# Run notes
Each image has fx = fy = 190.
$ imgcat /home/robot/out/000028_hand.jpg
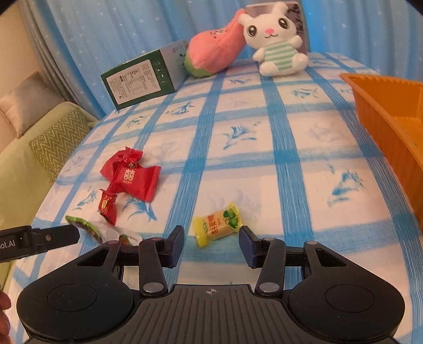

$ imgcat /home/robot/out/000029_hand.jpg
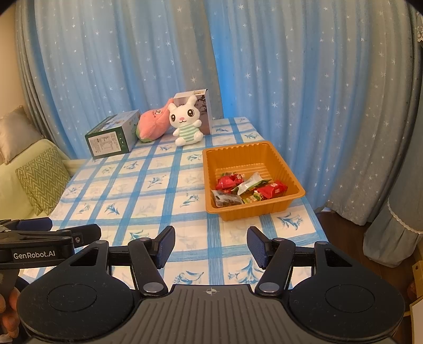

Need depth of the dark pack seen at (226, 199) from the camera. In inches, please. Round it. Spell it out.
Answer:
Seventeen inches.
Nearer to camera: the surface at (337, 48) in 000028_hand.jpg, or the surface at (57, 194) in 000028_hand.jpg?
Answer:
The surface at (57, 194) in 000028_hand.jpg.
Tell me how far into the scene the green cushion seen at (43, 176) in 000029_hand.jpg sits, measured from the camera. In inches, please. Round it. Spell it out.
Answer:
Forty inches.
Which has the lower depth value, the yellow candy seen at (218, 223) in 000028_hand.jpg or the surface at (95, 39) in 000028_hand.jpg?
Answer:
The yellow candy seen at (218, 223) in 000028_hand.jpg.
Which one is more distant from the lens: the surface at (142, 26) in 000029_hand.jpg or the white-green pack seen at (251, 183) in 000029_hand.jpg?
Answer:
The surface at (142, 26) in 000029_hand.jpg.
